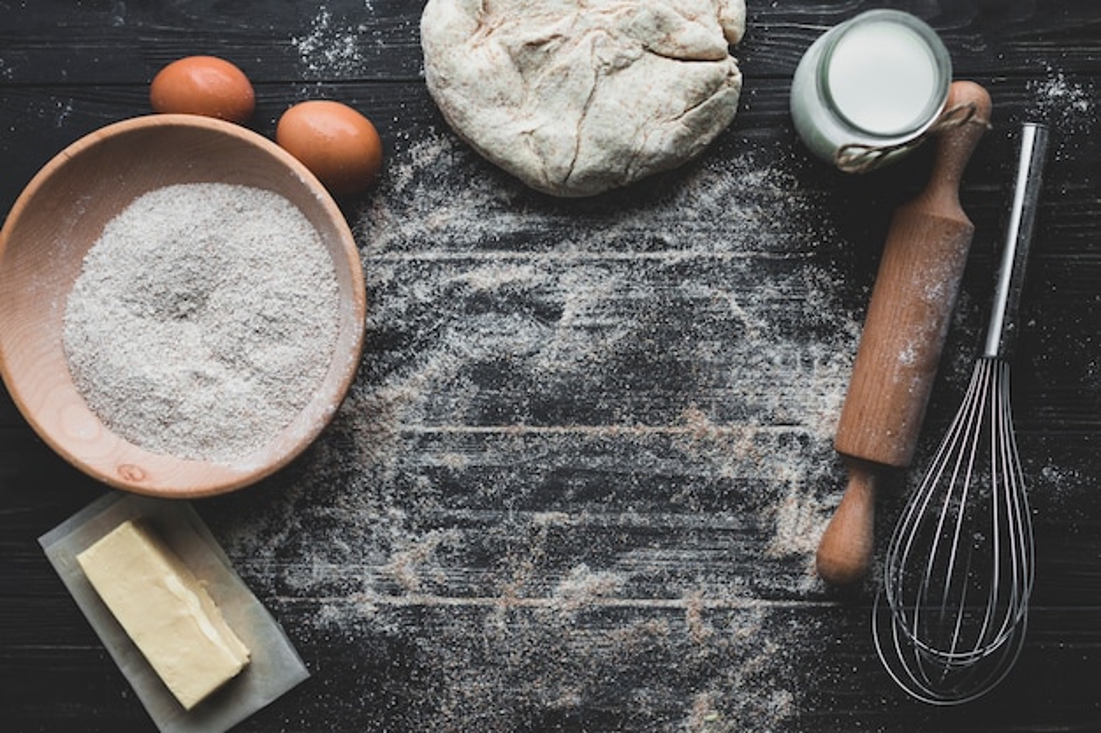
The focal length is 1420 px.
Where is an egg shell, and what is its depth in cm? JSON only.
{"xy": [203, 88], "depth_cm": 72.1}
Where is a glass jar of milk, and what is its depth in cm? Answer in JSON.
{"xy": [869, 88], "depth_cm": 69.6}
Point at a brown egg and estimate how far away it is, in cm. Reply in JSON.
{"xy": [333, 145], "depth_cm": 71.7}
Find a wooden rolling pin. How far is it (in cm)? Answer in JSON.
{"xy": [901, 341], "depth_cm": 71.8}
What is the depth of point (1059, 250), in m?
0.75
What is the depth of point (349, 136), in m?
0.72
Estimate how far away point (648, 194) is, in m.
0.75
